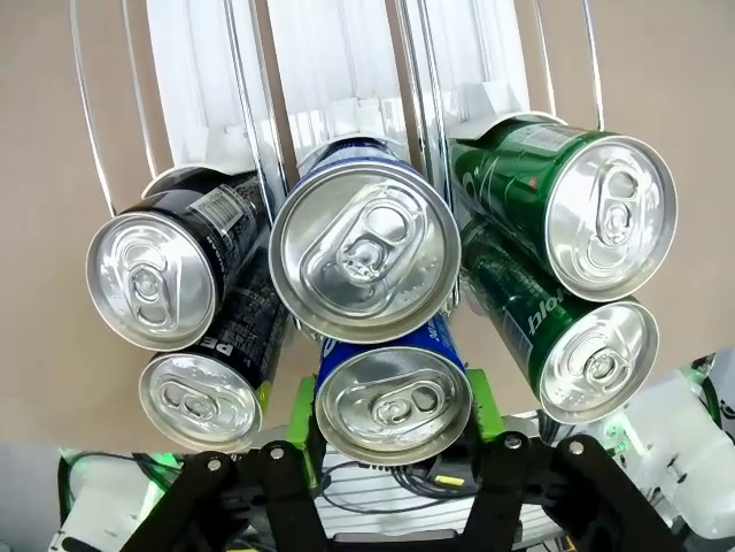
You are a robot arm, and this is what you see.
The physical width of the can at x=394, y=399 comes out to 4.8 centimetres.
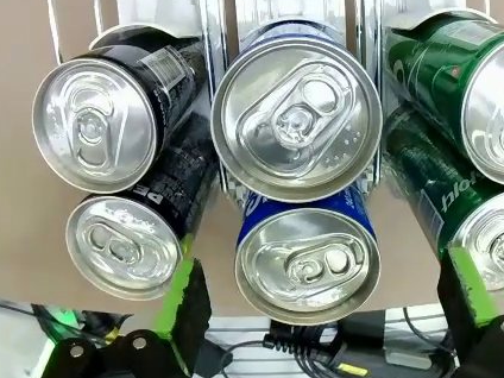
The physical width of the blue can at x=308, y=257 comes out to 4.9 centimetres.
